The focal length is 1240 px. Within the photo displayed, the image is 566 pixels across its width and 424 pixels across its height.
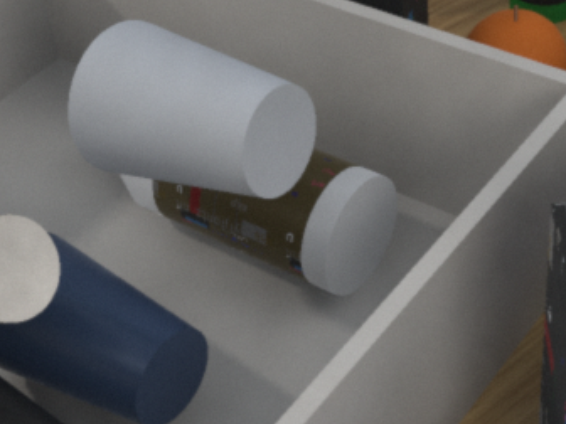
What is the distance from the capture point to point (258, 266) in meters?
0.69

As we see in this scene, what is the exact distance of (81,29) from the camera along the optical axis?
0.82m

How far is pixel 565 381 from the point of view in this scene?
1.515 feet

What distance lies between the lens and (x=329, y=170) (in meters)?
0.64

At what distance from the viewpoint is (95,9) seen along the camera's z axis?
799mm

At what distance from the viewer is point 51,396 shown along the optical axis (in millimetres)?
636

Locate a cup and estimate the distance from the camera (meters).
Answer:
(187,115), 0.583 meters
